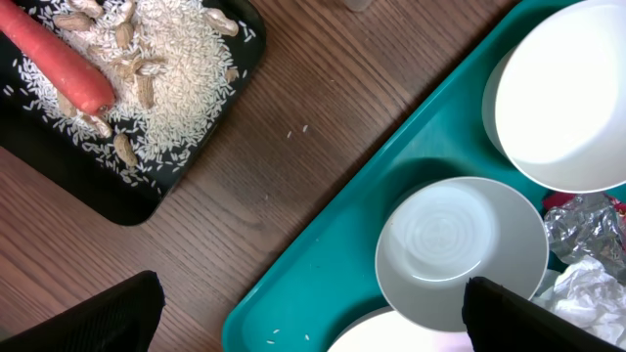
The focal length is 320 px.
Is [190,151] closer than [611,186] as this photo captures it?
No

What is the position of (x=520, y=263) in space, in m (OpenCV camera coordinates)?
(0.155, 0.065, 0.236)

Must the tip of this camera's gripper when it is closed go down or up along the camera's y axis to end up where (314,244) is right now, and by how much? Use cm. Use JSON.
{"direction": "down", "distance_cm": 2.5}

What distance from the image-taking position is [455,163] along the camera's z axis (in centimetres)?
25.5

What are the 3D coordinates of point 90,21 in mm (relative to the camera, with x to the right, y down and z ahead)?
(-169, -118, 237)

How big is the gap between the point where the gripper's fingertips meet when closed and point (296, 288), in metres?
0.20

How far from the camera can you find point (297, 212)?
27.3cm

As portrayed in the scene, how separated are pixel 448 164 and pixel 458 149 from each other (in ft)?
0.05

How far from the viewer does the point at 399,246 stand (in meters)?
0.26

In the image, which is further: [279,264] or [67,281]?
[67,281]

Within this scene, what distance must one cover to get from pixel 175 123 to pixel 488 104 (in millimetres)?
235

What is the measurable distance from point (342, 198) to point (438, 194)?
77mm

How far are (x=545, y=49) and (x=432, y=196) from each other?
12.3 cm

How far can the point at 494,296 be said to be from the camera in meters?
0.08

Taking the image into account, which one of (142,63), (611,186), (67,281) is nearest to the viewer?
(611,186)

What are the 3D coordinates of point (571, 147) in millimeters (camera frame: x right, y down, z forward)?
(193, -22, 236)

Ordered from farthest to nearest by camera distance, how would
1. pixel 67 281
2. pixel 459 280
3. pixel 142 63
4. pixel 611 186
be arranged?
pixel 67 281
pixel 459 280
pixel 142 63
pixel 611 186

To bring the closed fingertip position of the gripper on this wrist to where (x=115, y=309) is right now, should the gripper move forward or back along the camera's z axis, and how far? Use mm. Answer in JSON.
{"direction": "back", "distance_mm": 21}

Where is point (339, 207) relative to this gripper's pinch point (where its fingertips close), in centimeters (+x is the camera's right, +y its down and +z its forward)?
(2.2, -0.8, 16.9)

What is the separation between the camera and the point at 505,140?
0.714 ft

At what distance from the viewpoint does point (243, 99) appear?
253 mm

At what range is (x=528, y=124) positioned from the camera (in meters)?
0.23

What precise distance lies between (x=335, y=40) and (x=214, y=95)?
0.10 meters

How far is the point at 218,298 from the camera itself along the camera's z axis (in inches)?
11.64

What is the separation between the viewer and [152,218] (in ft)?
0.92

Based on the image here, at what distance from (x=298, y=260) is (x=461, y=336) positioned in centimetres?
16.5
